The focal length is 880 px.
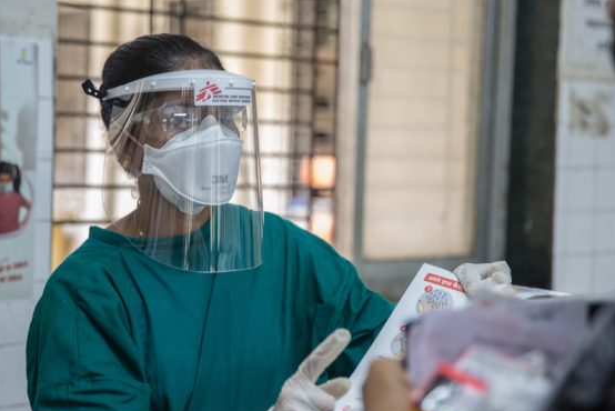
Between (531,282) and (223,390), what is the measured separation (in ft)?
7.39

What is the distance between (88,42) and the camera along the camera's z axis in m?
2.92

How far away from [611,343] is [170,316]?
1097 millimetres

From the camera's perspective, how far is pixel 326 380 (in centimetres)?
183

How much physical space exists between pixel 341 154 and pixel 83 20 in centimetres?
215

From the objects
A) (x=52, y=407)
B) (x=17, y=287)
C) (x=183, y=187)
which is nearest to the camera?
(x=52, y=407)

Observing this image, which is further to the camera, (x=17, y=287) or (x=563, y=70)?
(x=563, y=70)

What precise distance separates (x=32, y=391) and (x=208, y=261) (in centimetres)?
39

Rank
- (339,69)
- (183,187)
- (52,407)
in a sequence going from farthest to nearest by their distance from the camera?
(339,69)
(183,187)
(52,407)

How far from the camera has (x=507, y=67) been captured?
11.9 ft

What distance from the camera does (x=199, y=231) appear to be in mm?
1734

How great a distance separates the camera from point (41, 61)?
8.37 feet

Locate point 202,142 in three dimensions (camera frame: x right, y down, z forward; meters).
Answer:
(-0.20, -0.12, 1.72)

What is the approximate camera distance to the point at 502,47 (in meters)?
3.61

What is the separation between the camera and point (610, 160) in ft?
12.3

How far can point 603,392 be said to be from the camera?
0.62 meters

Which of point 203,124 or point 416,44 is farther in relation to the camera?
point 416,44

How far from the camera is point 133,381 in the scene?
4.86 ft

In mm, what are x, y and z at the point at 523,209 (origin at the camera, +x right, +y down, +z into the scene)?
(893, 16, 3608)

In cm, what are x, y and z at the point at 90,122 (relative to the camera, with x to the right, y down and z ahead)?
(-113, -43, 462)

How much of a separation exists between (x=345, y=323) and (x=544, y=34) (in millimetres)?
2171

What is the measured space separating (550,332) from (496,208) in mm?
2909
